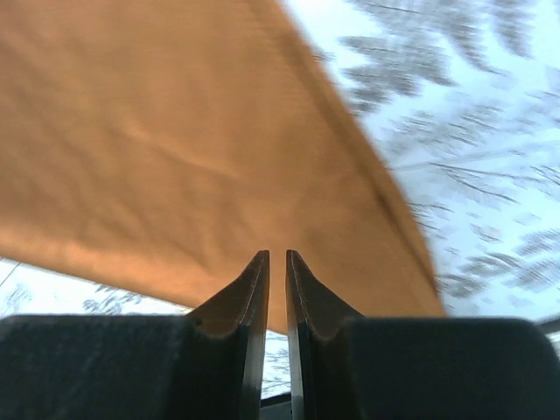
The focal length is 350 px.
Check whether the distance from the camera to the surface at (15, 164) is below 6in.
No.
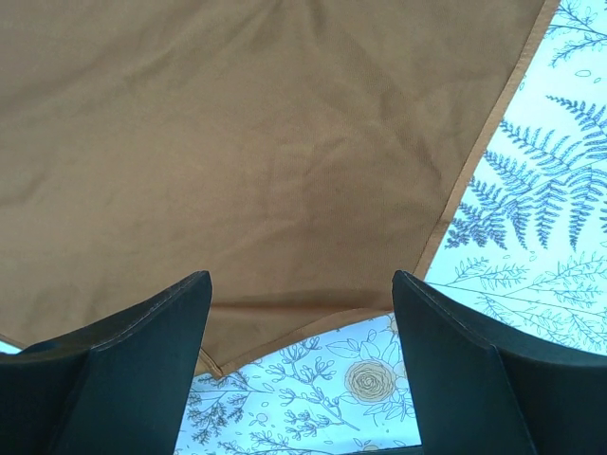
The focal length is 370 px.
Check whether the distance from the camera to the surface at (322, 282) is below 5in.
No.
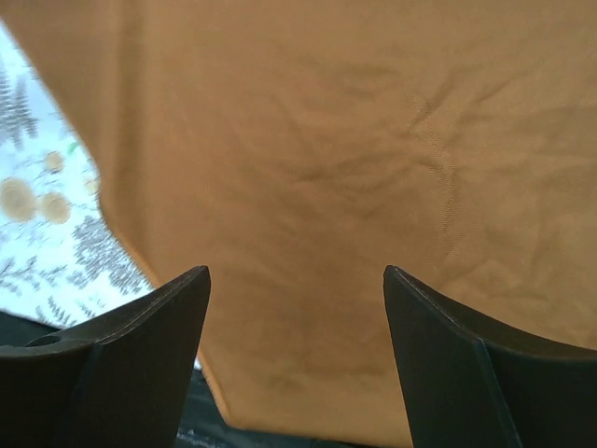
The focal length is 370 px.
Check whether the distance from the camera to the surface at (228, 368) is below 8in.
No.
